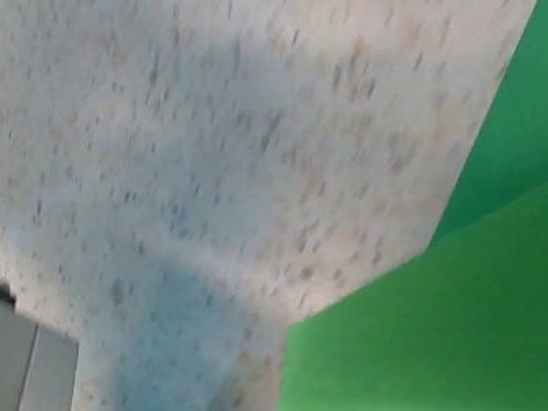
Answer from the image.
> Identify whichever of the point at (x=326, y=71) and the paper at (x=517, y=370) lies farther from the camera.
The point at (x=326, y=71).
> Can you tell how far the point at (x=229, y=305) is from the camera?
17.6 centimeters.
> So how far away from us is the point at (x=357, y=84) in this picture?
15.1 centimeters.
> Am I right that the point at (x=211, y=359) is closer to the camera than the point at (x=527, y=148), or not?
No.
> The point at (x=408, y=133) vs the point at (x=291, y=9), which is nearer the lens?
The point at (x=408, y=133).
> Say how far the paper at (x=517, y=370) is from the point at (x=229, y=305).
8.4 centimeters.
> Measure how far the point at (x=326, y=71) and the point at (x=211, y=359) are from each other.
8.4 centimeters.
